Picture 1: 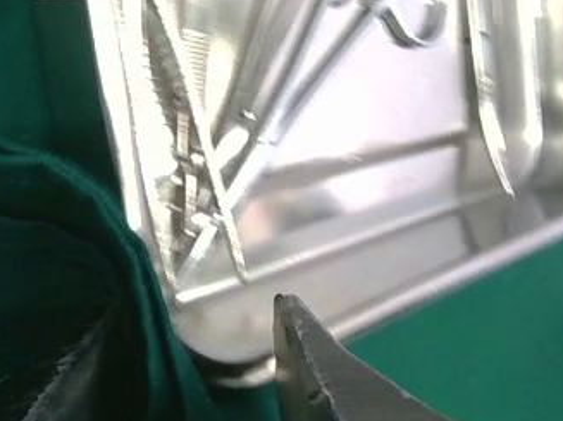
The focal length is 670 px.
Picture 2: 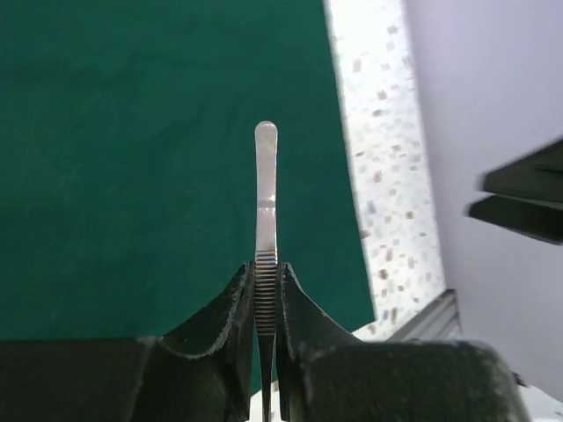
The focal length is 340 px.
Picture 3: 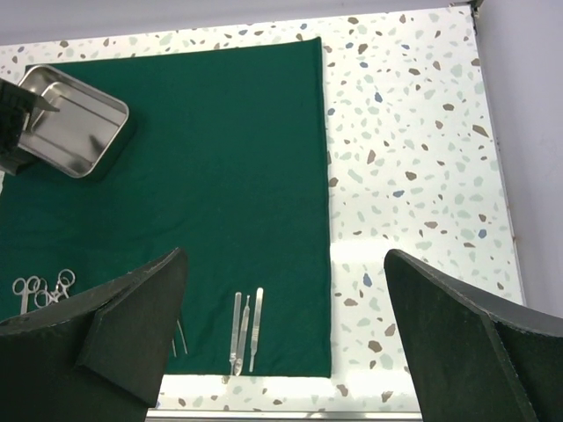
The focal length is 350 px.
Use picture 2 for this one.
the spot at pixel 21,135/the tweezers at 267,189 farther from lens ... The spot at pixel 21,135
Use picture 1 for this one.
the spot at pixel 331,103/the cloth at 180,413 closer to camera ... The cloth at 180,413
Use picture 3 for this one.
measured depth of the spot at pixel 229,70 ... 66.8 centimetres
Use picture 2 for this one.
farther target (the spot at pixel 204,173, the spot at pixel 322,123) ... The spot at pixel 322,123
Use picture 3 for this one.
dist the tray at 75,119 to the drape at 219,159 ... 31.2 centimetres
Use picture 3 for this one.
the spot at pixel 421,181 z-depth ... 58.2 centimetres
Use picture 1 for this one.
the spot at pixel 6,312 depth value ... 14.6 centimetres
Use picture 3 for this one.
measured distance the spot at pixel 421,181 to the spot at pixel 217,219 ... 35.1 centimetres
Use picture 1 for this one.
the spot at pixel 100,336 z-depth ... 11.4 centimetres
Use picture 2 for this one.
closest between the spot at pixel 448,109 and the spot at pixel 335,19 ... The spot at pixel 335,19
